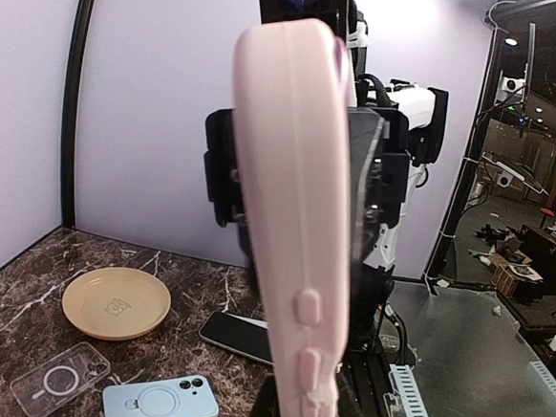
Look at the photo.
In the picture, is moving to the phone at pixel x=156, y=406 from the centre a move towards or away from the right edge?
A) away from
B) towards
A) away from
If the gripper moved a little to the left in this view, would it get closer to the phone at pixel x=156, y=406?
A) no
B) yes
B) yes
